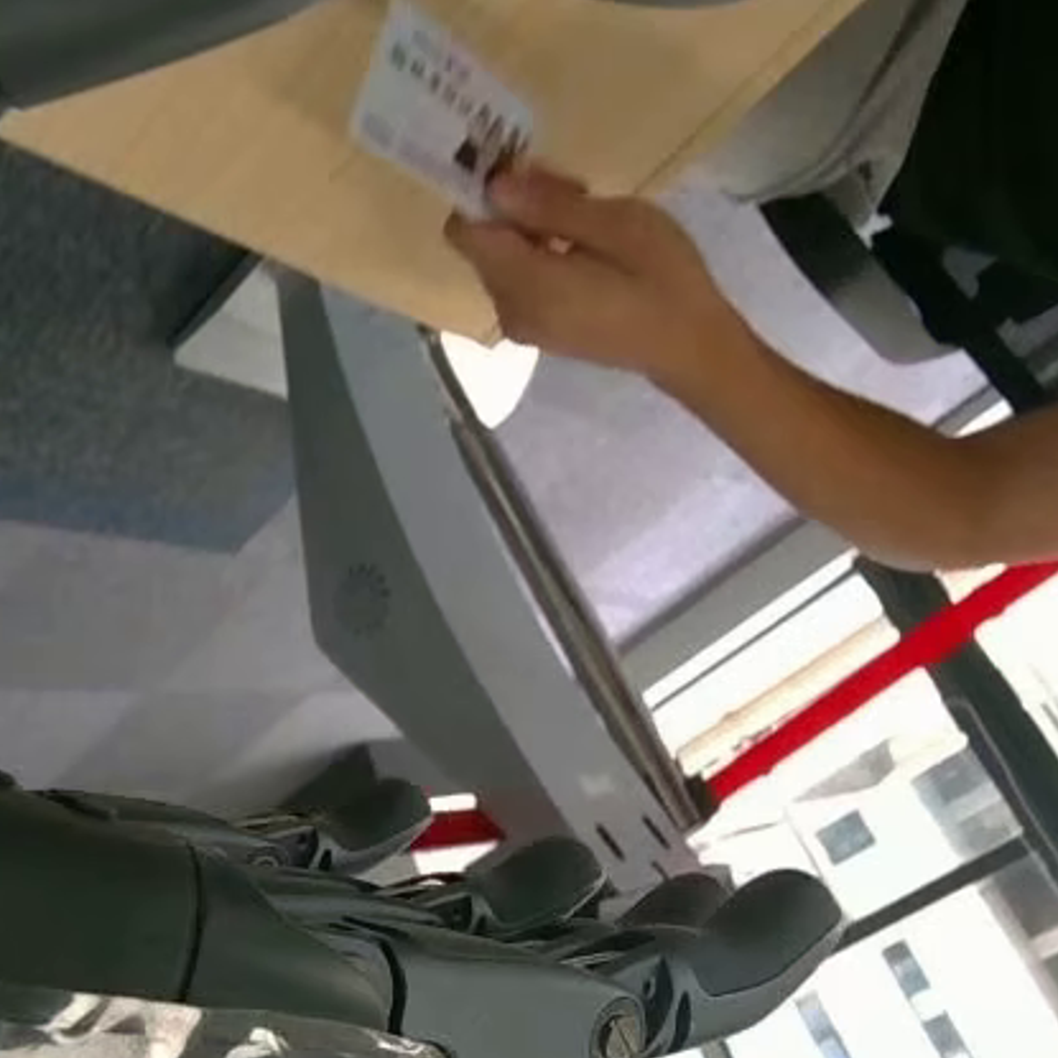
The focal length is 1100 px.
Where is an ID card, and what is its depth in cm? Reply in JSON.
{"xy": [439, 113], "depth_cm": 46.8}
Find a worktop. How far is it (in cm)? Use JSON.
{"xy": [240, 154], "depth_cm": 44.1}
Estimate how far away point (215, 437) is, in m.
1.799
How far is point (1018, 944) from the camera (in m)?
3.460
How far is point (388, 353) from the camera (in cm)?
153.8
